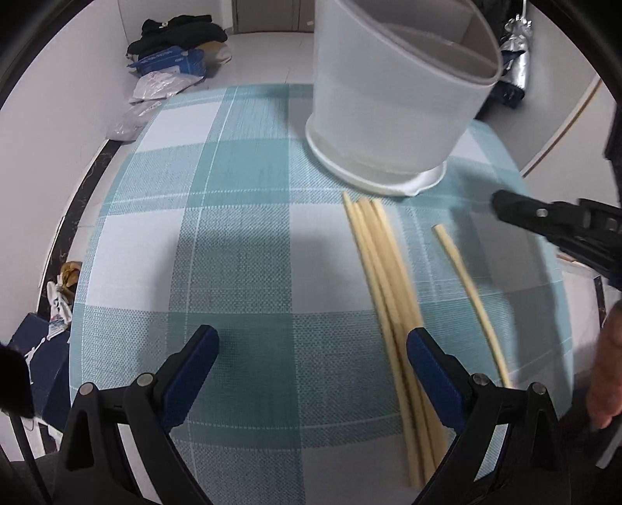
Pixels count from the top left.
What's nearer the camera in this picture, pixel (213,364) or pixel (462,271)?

Pixel (213,364).

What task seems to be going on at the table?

Gathering or sorting thin sticks

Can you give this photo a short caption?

Pale sticks on a blue-and-white checked tablecloth

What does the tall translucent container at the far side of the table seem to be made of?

Plastic

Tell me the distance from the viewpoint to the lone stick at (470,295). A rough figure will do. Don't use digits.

Thirteen centimetres.

